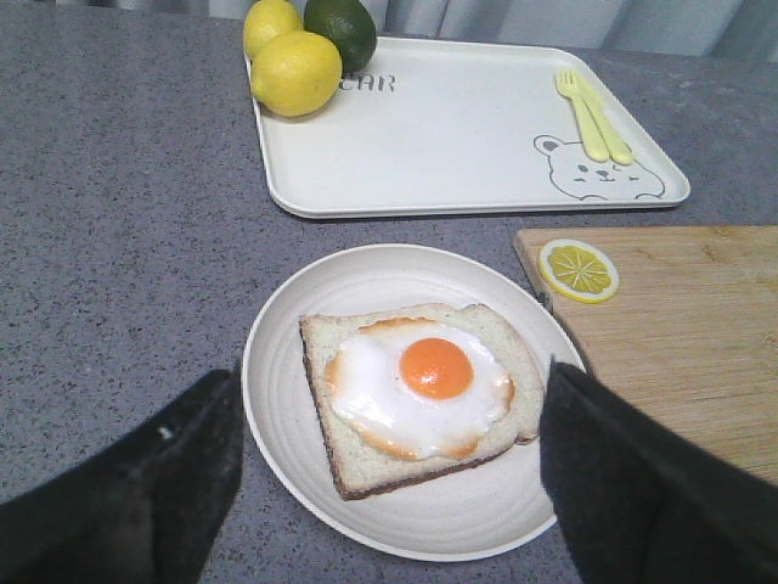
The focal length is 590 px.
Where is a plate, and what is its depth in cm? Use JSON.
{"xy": [474, 514], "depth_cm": 31.0}
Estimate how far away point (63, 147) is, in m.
0.441
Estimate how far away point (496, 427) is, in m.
0.328
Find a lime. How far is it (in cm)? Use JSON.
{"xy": [344, 21], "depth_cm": 53.6}
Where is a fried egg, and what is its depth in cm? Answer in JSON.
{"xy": [415, 383], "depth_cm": 32.8}
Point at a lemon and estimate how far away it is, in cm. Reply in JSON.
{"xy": [574, 267], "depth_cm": 43.2}
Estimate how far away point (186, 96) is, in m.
0.512
